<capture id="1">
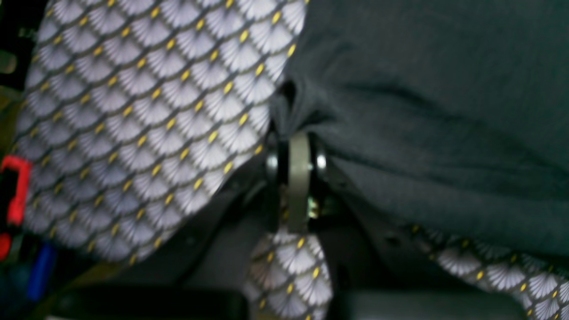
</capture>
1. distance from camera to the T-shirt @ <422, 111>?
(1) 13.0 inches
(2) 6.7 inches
(2) 6.7 inches
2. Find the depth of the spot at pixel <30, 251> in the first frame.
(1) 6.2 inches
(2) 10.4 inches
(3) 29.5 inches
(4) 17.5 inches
(2) 10.4 inches
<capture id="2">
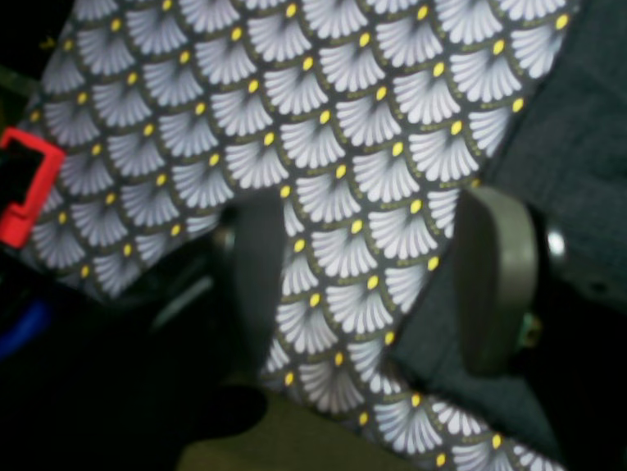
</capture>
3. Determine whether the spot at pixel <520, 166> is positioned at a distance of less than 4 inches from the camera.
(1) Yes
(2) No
(2) No
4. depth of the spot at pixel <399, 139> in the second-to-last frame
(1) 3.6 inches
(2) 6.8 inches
(2) 6.8 inches
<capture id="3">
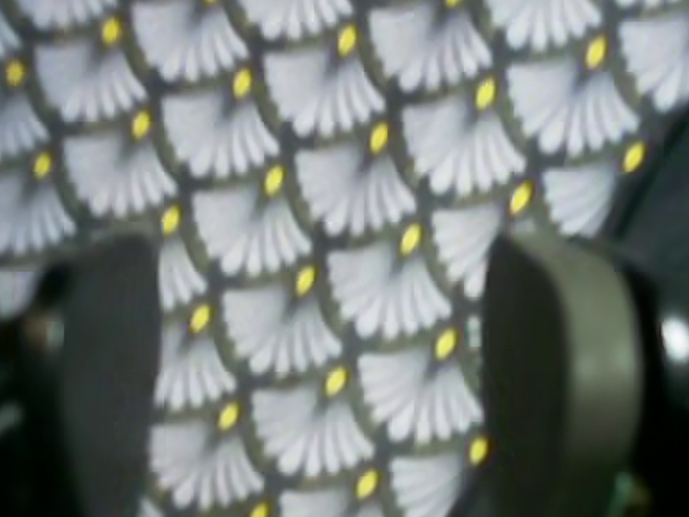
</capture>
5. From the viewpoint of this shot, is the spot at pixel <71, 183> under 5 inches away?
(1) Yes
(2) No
(2) No
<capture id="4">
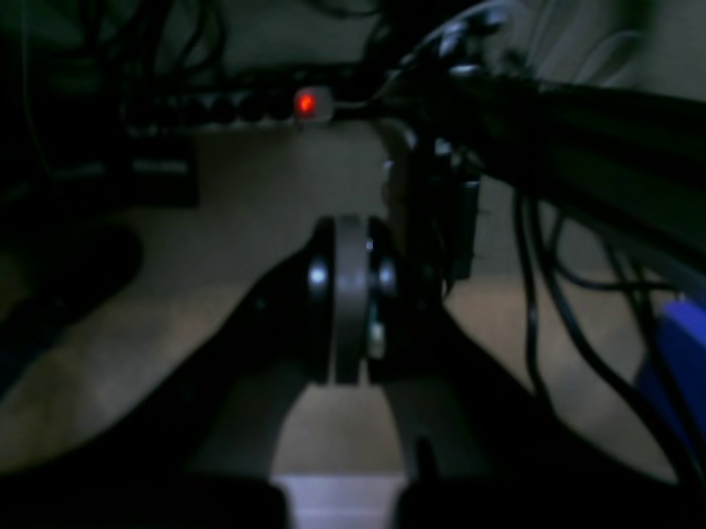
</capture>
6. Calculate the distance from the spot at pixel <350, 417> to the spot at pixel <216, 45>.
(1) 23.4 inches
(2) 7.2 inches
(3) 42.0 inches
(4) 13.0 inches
(1) 23.4 inches
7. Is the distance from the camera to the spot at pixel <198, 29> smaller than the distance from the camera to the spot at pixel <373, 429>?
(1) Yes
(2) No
(1) Yes
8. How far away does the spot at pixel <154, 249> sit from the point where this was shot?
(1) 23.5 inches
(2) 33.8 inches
(1) 23.5 inches
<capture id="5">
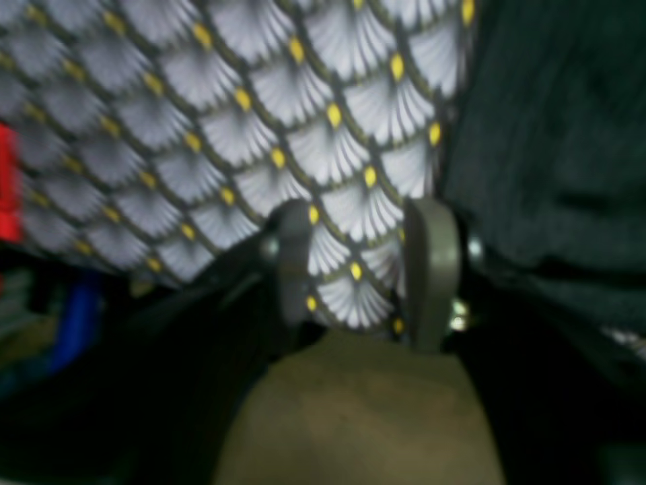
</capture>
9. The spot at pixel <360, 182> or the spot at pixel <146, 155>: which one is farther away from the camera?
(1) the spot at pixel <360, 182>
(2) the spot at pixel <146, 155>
(2) the spot at pixel <146, 155>
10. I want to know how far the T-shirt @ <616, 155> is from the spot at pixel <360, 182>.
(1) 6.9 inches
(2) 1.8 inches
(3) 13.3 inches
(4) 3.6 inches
(4) 3.6 inches
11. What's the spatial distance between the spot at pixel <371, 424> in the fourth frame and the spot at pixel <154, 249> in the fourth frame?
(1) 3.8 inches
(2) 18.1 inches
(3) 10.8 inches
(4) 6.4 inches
(2) 18.1 inches
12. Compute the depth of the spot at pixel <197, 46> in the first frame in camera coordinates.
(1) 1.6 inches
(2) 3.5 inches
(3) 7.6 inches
(3) 7.6 inches
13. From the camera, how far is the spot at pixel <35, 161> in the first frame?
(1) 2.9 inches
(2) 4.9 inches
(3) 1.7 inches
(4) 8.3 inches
(4) 8.3 inches
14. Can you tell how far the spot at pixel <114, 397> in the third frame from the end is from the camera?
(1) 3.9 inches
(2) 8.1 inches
(1) 3.9 inches
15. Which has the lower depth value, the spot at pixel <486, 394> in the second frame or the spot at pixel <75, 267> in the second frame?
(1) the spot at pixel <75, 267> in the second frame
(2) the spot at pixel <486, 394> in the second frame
(2) the spot at pixel <486, 394> in the second frame
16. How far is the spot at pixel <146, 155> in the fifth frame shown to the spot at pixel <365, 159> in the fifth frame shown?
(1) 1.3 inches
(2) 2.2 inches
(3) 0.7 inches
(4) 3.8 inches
(4) 3.8 inches
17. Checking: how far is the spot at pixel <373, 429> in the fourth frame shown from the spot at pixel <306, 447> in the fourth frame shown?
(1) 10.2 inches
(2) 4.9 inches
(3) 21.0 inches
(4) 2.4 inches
(2) 4.9 inches
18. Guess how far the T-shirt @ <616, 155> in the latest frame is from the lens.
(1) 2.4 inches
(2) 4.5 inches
(2) 4.5 inches
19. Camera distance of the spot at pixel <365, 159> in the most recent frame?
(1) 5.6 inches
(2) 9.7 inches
(1) 5.6 inches
